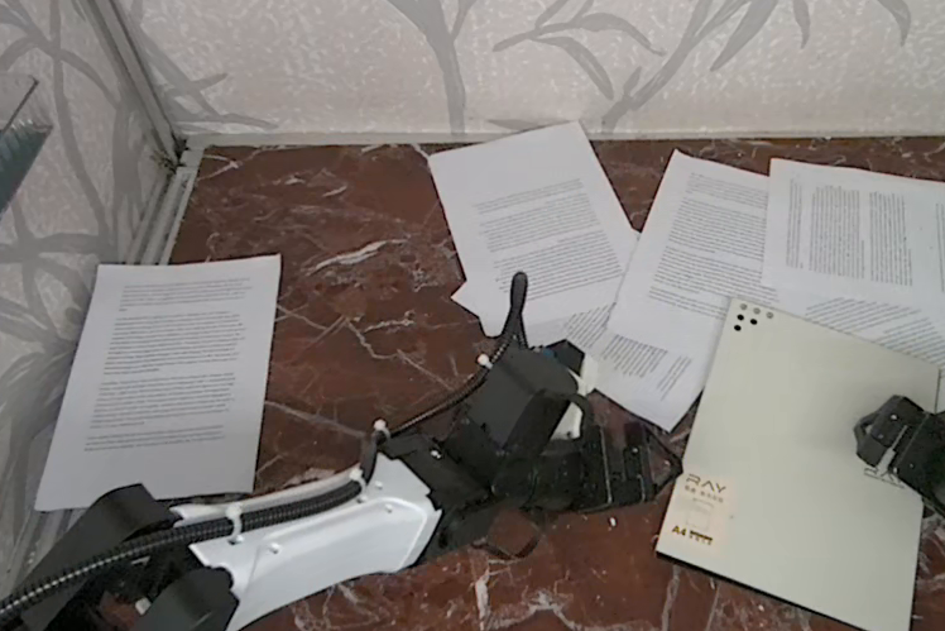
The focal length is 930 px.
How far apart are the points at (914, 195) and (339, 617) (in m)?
0.837
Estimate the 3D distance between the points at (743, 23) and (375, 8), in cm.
45.0
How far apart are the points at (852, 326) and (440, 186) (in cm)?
52.8
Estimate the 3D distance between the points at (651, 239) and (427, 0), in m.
0.394
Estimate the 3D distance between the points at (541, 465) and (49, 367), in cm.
61.3
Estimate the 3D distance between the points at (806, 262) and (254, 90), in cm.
73.5
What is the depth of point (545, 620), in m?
0.855
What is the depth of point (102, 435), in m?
0.970
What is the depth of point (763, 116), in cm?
125.9
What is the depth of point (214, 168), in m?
1.219
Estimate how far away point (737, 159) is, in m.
1.225
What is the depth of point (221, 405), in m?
0.989
